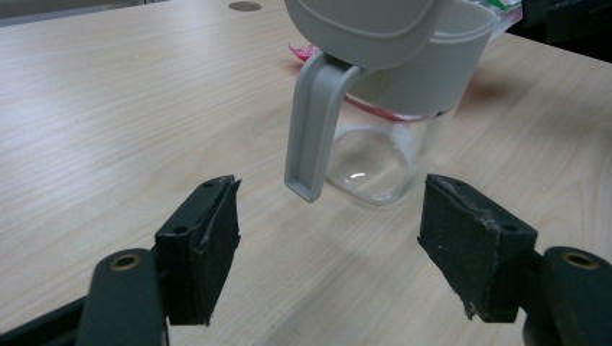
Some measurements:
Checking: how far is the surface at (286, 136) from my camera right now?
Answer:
About 0.24 m.
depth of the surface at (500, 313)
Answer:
About 0.07 m.
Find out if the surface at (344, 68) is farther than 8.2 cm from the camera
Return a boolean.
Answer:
True
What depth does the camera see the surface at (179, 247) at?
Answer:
About 0.07 m.
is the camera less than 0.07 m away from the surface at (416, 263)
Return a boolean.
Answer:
False
